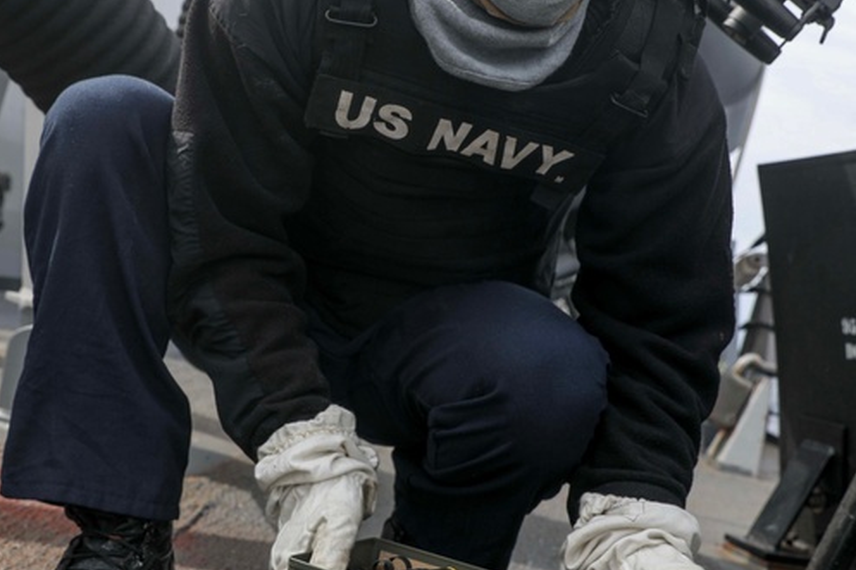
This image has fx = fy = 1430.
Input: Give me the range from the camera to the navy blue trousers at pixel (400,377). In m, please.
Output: It's roughly 1.295 meters from the lens.
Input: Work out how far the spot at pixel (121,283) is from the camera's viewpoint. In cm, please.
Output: Somewhere near 120.6 centimeters.
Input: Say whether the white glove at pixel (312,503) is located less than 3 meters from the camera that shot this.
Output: yep
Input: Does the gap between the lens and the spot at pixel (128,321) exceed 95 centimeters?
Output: yep
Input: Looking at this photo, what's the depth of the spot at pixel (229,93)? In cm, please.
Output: Looks like 123.2 centimeters.
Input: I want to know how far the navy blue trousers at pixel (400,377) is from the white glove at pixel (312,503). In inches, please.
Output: Looks like 9.1 inches.
